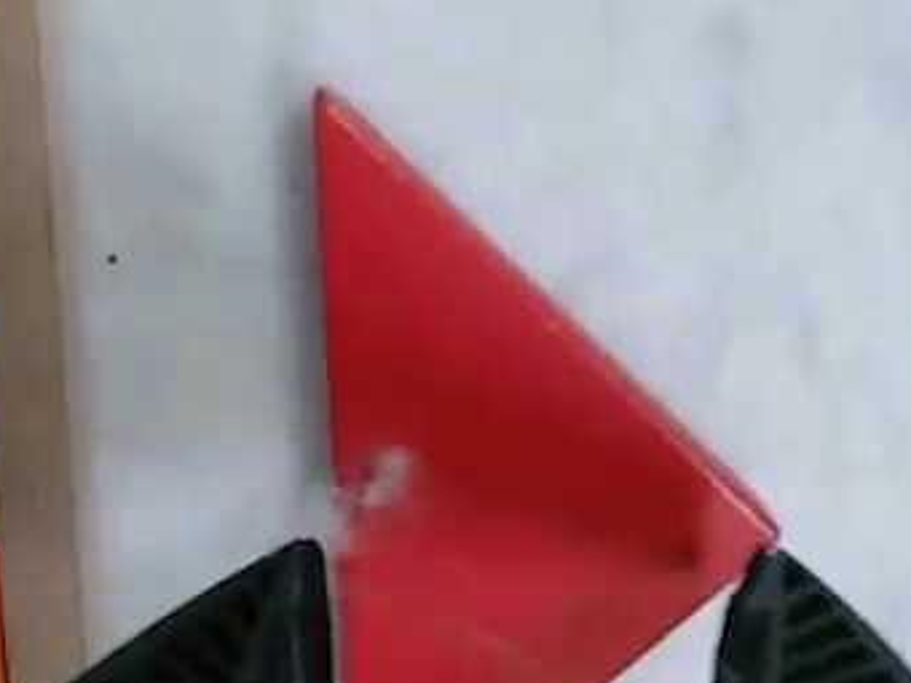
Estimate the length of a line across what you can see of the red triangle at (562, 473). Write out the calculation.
Actual size ≈ 4.2 cm
Endpoints: (341, 485), (721, 466)
Size in pixels = √((721 - 341)² + (485 - 466)²) = 380 px
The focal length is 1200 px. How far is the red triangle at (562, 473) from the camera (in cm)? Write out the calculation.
Depth = focal length · actual size / size in pixels = 1200 · 4.2 / 380 = 13.3 cm
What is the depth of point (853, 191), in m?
0.127
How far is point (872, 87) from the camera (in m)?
0.123
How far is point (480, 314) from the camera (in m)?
0.127
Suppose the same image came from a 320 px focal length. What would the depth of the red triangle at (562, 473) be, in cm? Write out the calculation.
Depth = focal length · actual size / size in pixels = 320 · 4.2 / 380 = 3.5 cm
